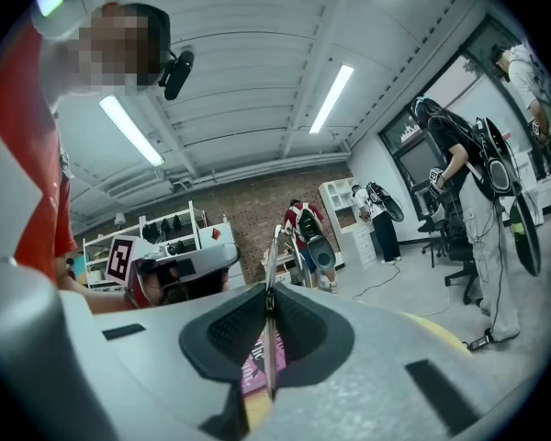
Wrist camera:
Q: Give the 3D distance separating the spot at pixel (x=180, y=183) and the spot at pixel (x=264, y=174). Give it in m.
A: 1.81 m
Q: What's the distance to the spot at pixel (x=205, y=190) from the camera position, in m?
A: 2.83 m
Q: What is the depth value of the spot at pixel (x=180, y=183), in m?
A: 2.32 m
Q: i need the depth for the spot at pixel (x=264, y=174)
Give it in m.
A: 3.10 m
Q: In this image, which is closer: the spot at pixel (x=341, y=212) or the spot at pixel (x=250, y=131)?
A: The spot at pixel (x=250, y=131)
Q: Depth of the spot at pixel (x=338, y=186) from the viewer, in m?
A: 3.02 m
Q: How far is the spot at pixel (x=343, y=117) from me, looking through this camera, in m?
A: 2.32 m
